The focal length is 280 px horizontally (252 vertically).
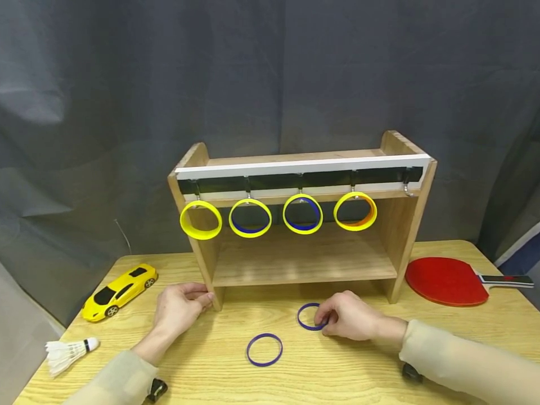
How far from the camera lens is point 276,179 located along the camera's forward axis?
0.41 metres

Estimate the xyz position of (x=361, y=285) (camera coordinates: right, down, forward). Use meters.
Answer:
(0.214, 0.216, 0.637)

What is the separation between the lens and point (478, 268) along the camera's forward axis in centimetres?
63.1

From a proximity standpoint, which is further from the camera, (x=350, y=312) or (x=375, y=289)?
(x=375, y=289)

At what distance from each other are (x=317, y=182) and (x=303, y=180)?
0.02 m

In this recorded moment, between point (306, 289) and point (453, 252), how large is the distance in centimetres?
40.1

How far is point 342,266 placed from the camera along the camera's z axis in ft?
1.85

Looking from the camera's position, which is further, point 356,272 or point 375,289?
point 375,289

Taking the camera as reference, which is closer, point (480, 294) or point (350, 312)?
point (350, 312)

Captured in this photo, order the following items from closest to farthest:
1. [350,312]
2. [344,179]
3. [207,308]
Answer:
[344,179], [350,312], [207,308]

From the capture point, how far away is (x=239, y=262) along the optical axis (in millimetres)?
608

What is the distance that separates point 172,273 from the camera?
0.74 metres

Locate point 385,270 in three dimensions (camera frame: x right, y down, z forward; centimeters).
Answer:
(23.0, 15.1, 54.2)

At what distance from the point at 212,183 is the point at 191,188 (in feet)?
0.11

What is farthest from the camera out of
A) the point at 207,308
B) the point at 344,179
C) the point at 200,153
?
the point at 207,308

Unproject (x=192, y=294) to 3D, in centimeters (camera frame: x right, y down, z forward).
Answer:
(-15.9, 21.0, 57.3)

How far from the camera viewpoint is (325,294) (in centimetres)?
63.4

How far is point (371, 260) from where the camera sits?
0.57 metres

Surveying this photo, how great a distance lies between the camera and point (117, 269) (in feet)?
2.54

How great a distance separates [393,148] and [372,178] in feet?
0.45

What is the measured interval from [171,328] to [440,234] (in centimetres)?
65.9

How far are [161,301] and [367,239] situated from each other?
449 millimetres

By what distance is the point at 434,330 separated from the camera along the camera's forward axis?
1.297ft
